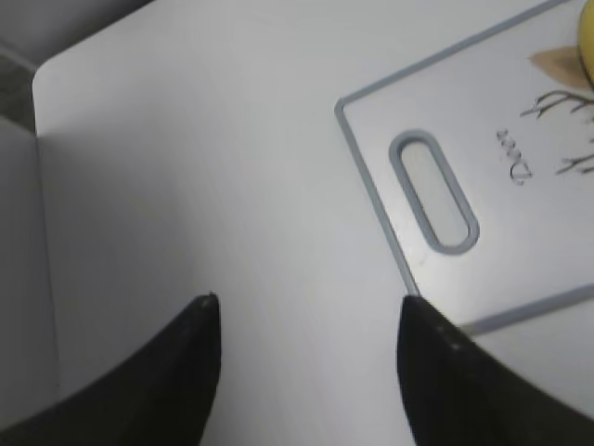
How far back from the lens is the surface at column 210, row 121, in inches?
17.9 inches

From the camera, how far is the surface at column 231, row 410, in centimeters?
37.7 centimeters

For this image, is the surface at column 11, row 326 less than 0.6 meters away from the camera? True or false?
true

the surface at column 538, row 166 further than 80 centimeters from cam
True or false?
false

